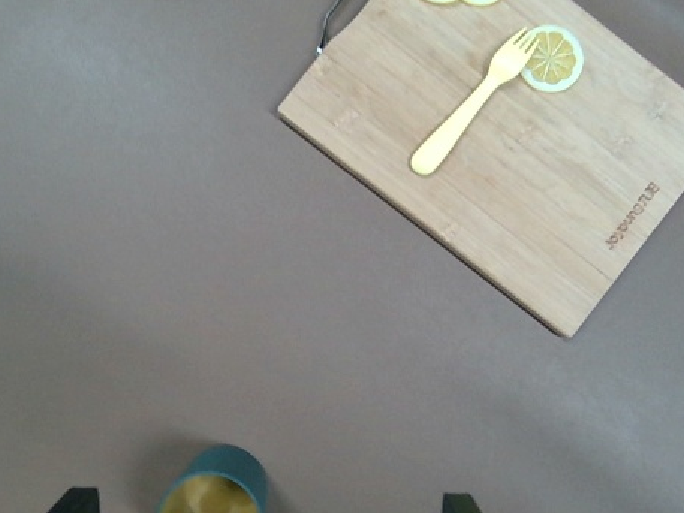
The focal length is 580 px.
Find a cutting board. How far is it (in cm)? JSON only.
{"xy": [559, 183], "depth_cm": 50.9}
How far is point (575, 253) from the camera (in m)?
0.51
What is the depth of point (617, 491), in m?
0.53
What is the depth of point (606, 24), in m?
0.51
